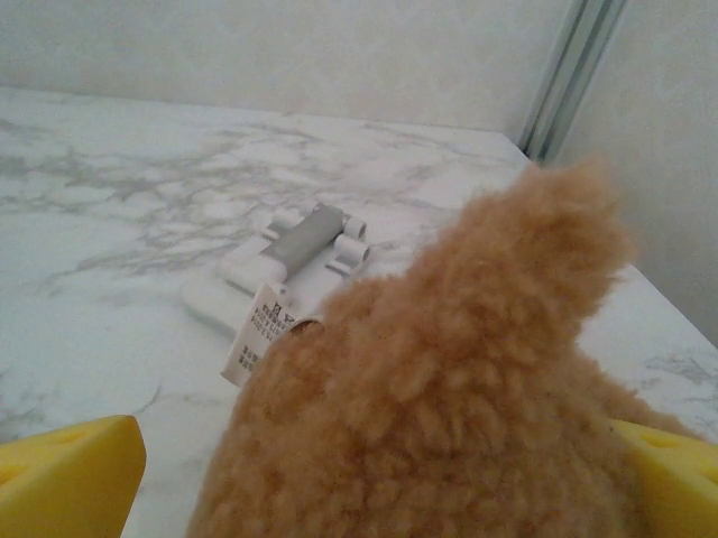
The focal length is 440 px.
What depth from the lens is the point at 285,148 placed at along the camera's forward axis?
1.311 feet

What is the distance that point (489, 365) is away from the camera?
6.5 centimetres

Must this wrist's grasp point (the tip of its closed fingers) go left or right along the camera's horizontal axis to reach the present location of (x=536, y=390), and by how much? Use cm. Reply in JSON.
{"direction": "right", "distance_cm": 2.6}

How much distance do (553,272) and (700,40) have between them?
41.6 centimetres

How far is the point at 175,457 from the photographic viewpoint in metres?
0.17

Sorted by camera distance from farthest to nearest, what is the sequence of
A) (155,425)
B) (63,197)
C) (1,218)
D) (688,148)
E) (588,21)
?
(588,21) → (688,148) → (63,197) → (1,218) → (155,425)

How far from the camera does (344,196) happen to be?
13.68 inches

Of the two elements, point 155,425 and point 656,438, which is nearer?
point 656,438

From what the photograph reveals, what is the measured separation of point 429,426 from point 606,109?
485mm

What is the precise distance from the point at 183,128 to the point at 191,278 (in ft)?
0.70

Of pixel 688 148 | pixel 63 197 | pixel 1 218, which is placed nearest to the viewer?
pixel 1 218

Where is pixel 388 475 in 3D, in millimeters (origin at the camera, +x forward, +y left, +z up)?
(62, -4, -29)

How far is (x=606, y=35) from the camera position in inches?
17.17

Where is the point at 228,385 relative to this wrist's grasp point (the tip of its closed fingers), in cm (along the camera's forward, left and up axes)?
(10.6, 5.9, -1.5)

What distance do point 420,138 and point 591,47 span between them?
0.20 metres

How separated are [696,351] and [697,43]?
0.26 meters

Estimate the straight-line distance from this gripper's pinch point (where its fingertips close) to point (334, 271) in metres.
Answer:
0.17

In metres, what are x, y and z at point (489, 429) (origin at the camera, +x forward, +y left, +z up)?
(0.063, -0.019, -0.022)

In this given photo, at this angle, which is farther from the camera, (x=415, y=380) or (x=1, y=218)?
(x=1, y=218)

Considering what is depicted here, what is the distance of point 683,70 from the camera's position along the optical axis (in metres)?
0.36

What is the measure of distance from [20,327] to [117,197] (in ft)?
0.40

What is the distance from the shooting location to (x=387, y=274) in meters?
0.28

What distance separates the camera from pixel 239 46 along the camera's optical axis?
420 mm

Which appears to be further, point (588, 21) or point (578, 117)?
point (578, 117)

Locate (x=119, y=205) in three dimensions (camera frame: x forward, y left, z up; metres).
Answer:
(0.293, 0.160, 0.045)

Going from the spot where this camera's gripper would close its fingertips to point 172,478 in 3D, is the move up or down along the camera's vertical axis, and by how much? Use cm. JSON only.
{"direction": "down", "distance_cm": 4.1}

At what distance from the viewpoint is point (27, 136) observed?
346 mm
